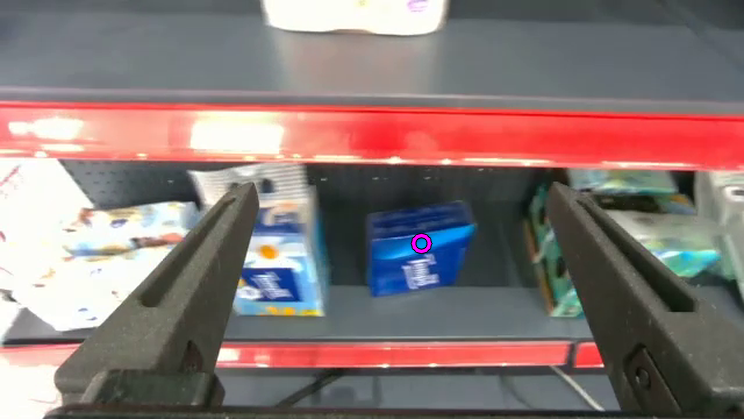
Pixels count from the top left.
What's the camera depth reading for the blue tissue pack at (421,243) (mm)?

543 millimeters

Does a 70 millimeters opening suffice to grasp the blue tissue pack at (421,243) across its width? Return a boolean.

False

